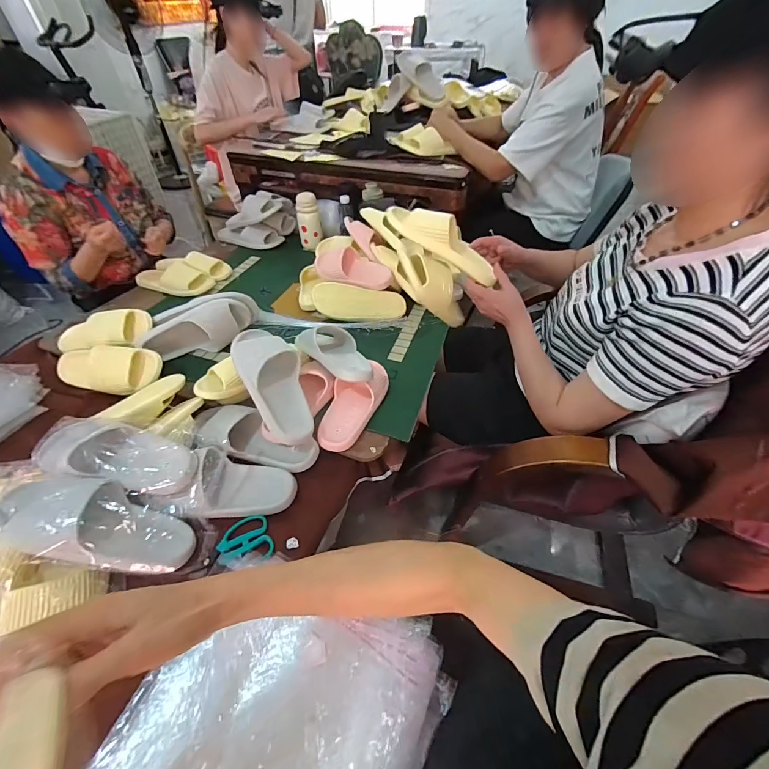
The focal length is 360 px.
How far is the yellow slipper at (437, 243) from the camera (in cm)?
69.6
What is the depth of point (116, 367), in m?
0.764
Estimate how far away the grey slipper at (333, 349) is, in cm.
80.4
